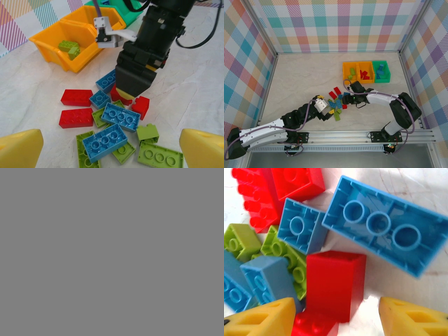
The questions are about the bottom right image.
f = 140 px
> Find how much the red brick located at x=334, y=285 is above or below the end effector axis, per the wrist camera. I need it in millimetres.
up: 18 mm
